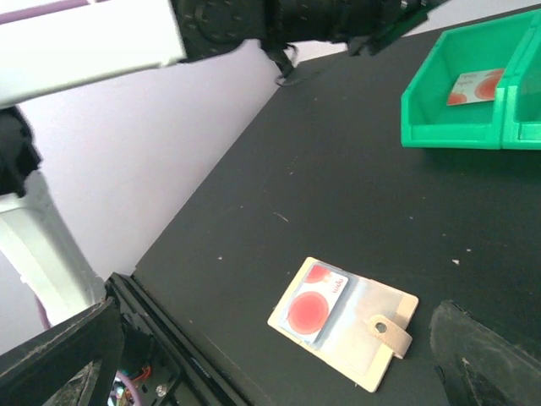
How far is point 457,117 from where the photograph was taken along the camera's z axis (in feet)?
1.507

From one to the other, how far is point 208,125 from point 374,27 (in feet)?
2.002

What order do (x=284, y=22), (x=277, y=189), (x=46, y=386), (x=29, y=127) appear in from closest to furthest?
(x=46, y=386), (x=284, y=22), (x=29, y=127), (x=277, y=189)

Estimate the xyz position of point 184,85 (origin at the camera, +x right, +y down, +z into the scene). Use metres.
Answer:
(-0.203, -0.291, 0.811)

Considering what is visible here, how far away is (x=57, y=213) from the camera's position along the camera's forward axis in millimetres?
368

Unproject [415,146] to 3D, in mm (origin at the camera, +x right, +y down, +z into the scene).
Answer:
(196, -76, 435)

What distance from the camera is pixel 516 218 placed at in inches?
13.08

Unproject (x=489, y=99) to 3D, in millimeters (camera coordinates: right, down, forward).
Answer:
(300, -141, 440)

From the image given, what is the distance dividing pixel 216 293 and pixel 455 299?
0.337 metres

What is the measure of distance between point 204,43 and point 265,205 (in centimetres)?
35.7

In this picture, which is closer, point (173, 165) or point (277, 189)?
point (277, 189)

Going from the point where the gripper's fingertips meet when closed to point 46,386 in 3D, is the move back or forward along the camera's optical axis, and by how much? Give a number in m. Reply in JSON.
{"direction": "back", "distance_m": 0.032}

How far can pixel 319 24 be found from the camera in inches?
11.59

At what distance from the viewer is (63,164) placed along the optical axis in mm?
680

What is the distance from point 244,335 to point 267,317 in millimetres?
39

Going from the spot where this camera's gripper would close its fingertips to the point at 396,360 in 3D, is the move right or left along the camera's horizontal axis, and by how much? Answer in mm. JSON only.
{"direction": "right", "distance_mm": 121}

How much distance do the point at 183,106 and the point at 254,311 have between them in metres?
0.565

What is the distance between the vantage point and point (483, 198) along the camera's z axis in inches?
14.38

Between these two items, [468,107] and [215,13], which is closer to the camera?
[215,13]

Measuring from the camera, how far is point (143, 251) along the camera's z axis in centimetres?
81.4

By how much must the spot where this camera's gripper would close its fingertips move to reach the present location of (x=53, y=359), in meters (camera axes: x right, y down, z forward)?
(-0.046, -0.002, -0.030)

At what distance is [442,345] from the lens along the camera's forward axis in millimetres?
87

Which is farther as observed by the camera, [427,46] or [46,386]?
[427,46]

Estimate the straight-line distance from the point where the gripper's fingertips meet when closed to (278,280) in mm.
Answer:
377

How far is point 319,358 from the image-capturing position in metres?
0.359

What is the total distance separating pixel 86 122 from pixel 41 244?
0.434m

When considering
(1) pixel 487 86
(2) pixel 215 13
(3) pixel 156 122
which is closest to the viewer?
(2) pixel 215 13
